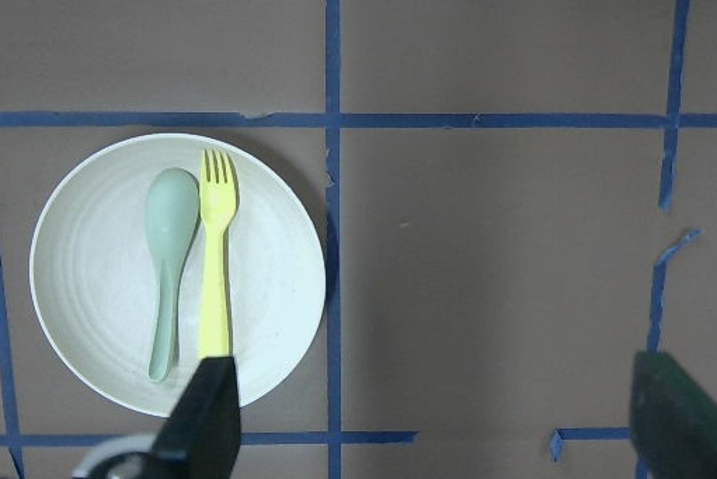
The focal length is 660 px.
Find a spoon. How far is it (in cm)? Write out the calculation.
Location: (173, 200)
Opposite edges: (171, 169), (171, 365)
Apparent size = 365 − 169 = 196 px
Physical size ≈ 14.2 cm
Distance from the camera = focal length × physical size / apparent size = 660 × 14.2 / 196 = 47.8 cm
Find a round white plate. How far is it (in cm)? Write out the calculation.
Location: (91, 277)
Opposite edges: (31, 291), (320, 254)
Apparent size = √((320 − 31)² + (291 − 254)²) = 291 px
Physical size ≈ 19.6 cm
Distance from the camera = focal length × physical size / apparent size = 660 × 19.6 / 291 = 44.5 cm
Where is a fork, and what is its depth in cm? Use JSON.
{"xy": [216, 170], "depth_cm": 44.0}
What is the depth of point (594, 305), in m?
0.481
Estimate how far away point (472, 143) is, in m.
0.456
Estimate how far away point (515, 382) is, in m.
0.490
